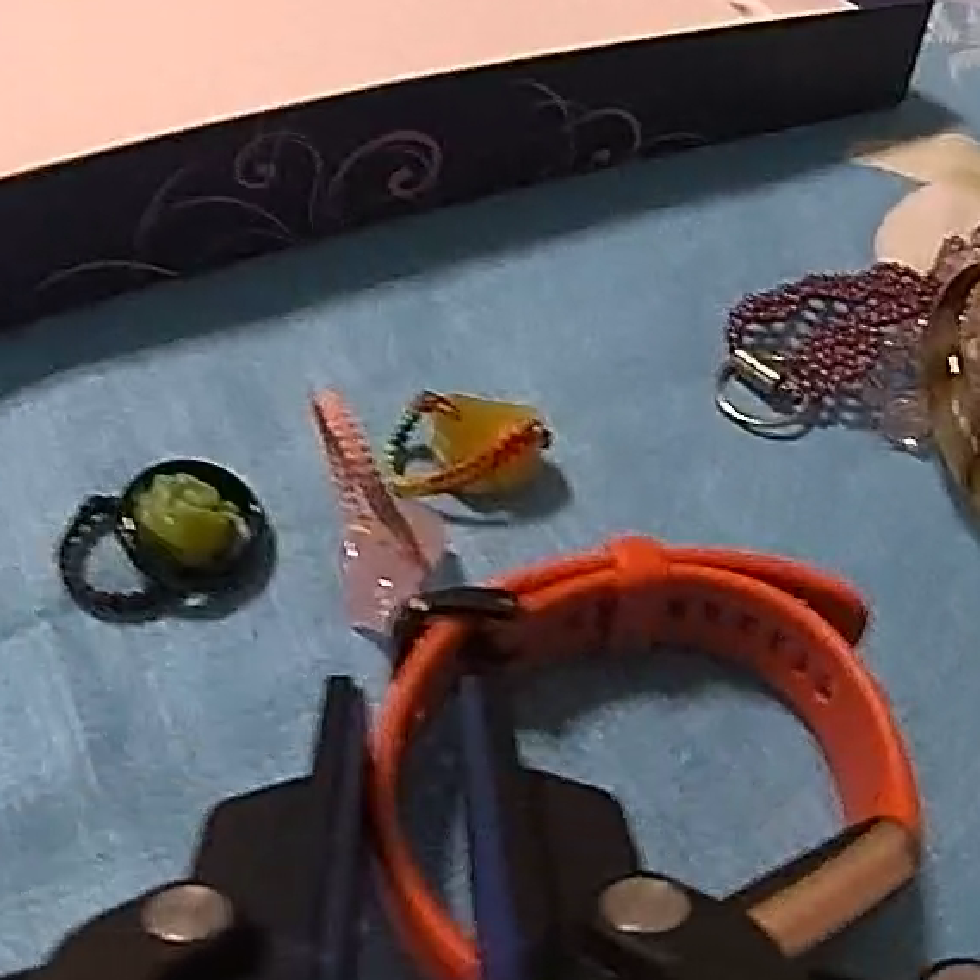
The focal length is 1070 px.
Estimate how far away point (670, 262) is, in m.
0.204
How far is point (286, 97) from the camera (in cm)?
24.2
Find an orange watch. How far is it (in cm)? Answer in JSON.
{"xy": [772, 617], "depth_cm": 13.5}
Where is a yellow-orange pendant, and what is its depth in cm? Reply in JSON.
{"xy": [457, 446], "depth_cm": 16.0}
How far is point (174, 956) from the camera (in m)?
0.071
